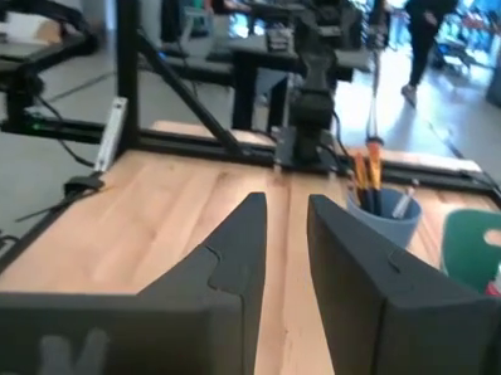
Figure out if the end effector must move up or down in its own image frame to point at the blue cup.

Down

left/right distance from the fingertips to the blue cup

14.6 centimetres to the right

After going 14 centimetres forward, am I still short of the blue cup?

Yes

